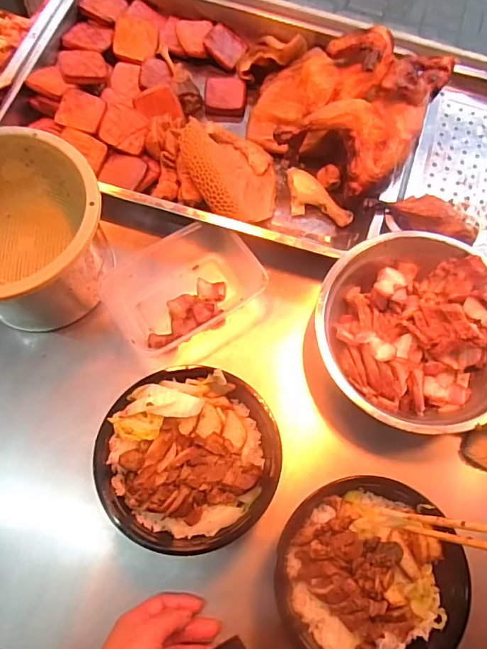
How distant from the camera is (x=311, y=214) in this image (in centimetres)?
60.7

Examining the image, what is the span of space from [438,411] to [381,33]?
16.74 inches

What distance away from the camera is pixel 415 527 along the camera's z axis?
14.39 inches

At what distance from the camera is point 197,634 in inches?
17.14

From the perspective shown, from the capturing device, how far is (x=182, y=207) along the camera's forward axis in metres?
0.57

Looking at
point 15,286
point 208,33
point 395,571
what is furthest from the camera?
point 208,33

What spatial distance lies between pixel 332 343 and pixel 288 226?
0.585 feet

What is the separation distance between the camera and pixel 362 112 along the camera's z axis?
1.803 feet

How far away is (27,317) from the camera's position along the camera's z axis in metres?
0.54

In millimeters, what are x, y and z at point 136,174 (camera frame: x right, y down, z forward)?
(-132, -186, 618)

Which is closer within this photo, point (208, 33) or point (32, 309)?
point (32, 309)

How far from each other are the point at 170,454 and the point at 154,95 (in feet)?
1.47

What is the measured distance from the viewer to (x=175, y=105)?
0.63 meters

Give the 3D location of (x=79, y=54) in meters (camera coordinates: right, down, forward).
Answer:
(-0.212, -0.348, 0.657)

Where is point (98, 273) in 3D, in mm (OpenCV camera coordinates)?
(-157, -54, 534)

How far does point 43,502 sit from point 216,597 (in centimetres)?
20.1

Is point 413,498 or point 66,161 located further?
point 66,161

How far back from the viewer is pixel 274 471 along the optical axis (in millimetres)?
430

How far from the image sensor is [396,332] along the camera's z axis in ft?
1.71

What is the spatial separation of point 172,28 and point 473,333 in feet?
1.88

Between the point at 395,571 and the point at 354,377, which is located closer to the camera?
the point at 395,571

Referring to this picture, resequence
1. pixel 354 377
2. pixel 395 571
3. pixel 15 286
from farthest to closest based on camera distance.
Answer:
pixel 354 377 > pixel 15 286 > pixel 395 571

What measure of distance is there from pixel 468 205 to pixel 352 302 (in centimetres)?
20.9
